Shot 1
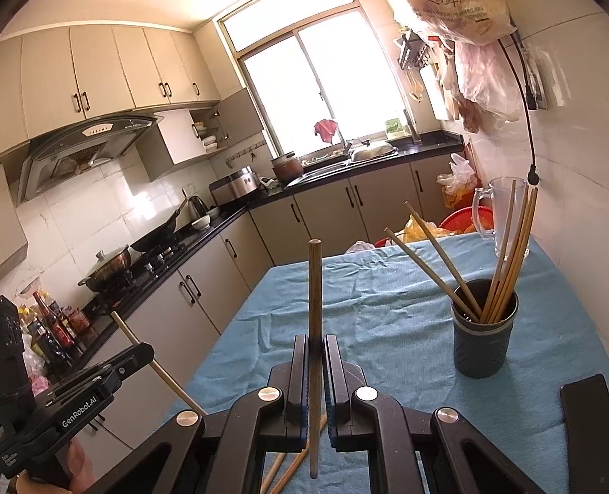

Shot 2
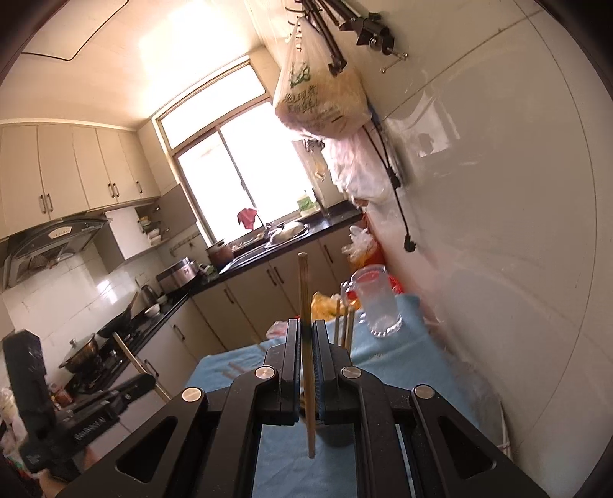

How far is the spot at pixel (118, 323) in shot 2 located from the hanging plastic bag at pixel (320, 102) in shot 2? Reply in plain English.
Approximately 1.59m.
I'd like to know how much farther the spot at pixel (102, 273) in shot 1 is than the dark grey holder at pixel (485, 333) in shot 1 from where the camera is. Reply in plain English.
Around 0.74m, I think.
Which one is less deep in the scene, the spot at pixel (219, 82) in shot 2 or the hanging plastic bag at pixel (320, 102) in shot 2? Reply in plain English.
I'd say the hanging plastic bag at pixel (320, 102) in shot 2.
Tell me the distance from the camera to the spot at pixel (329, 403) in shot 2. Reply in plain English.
The depth is 0.07m.
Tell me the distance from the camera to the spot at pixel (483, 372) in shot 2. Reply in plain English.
0.40m, roughly.
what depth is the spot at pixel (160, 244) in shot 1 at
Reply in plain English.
Roughly 1.36m.
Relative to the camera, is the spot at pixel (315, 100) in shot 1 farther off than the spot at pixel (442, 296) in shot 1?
yes
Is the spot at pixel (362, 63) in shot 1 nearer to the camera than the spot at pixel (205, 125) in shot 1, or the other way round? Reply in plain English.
The spot at pixel (362, 63) in shot 1.
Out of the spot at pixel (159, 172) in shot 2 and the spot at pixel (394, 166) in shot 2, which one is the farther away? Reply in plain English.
I'd go with the spot at pixel (159, 172) in shot 2.
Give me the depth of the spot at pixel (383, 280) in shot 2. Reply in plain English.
It's roughly 0.47m from the lens.
